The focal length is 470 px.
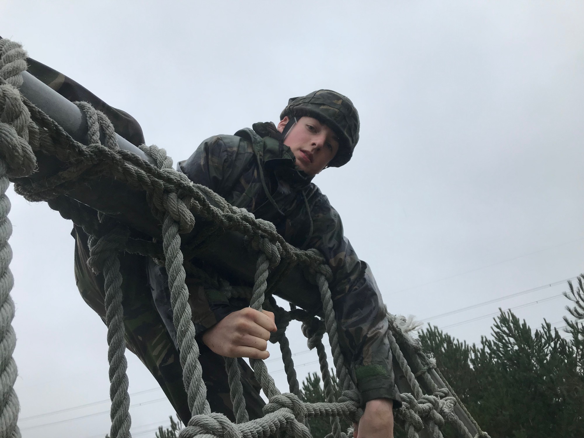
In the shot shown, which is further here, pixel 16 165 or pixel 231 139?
pixel 231 139

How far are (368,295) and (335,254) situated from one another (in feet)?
0.69

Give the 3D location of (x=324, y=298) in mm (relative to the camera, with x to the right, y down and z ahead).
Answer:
(128, 313, 1856)

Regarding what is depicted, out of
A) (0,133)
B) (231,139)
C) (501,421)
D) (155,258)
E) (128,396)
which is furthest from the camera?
(501,421)

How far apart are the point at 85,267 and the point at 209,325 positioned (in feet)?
1.74

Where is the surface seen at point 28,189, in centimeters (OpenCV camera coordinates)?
(-61, -7, 109)

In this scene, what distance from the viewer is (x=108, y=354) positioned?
4.04 ft

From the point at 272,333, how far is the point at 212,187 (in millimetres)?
684

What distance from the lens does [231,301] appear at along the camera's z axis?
1651 mm

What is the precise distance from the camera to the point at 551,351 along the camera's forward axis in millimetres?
6512

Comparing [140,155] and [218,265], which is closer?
[140,155]

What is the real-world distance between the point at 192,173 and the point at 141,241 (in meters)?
0.34

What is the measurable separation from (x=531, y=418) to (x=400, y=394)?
5.10 meters

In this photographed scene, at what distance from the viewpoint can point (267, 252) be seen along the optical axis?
4.98 feet

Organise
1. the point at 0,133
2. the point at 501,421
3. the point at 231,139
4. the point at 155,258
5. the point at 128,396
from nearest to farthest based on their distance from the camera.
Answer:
the point at 0,133 → the point at 128,396 → the point at 155,258 → the point at 231,139 → the point at 501,421

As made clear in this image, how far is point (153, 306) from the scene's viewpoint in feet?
5.33

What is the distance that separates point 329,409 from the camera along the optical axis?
5.16 ft

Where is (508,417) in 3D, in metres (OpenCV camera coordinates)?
(2.75, 2.52, 5.99)

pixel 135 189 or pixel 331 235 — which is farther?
pixel 331 235

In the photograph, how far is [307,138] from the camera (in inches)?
73.5

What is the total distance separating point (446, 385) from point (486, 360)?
5.01m

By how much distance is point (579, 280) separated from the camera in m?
6.67

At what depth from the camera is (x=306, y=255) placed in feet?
5.80
